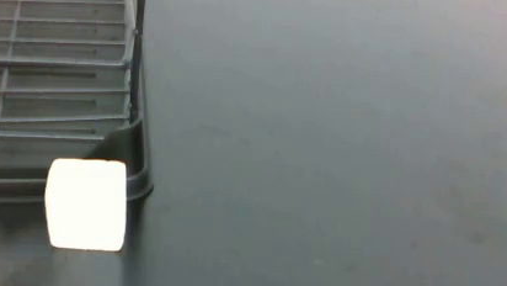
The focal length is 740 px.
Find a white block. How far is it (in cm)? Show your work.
Location: (85, 189)
Edge pixels: (86, 159), (86, 249)
Size in the image = 249 - 159 = 90 px
Physical size: about 4.4 cm
Depth = focal length * physical size / size in the image = 740 * 4.4 / 90 = 36.2 cm
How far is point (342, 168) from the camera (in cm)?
44.3
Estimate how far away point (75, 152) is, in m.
0.402
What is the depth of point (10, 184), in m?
0.393
